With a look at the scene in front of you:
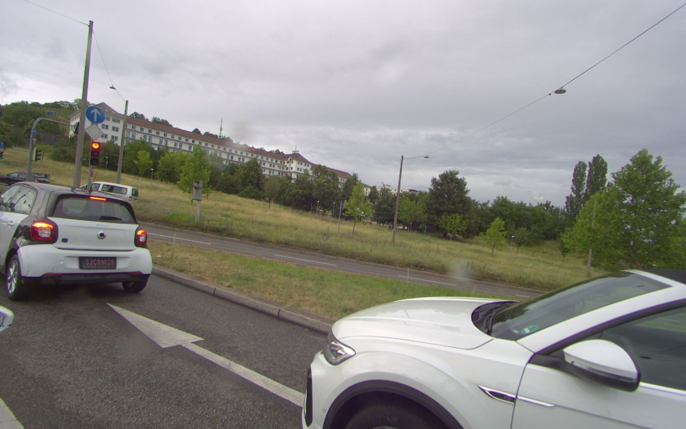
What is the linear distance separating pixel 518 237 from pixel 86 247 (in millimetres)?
75701

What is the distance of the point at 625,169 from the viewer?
27.5 m

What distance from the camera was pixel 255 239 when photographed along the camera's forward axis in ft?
67.9

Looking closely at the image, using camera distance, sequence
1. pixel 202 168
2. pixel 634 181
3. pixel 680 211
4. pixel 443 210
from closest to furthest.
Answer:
pixel 680 211 < pixel 634 181 < pixel 202 168 < pixel 443 210

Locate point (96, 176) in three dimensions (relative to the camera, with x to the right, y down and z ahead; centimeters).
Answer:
(-4381, -811, 6220)

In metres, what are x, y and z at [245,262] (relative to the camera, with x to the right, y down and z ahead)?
(-3.15, 1.16, 11.18)

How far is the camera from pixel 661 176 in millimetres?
25421

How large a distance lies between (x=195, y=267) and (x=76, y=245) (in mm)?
3546

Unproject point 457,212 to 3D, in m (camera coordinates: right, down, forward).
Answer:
(24.35, -2.29, 75.71)

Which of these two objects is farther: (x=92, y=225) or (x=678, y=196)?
(x=678, y=196)

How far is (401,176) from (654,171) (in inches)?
918

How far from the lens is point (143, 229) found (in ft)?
17.7

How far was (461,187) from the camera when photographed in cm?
7539

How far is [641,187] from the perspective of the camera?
25415mm

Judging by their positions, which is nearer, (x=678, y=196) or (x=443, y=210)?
(x=678, y=196)

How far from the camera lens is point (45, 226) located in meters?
4.64

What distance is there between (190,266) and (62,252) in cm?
386

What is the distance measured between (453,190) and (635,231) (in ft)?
171

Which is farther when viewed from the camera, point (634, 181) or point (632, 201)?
point (632, 201)

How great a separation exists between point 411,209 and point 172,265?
6257cm

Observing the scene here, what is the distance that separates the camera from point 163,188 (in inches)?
2491

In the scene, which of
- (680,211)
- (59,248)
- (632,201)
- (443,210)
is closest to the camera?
(59,248)

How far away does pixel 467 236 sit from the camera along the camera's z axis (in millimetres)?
75194
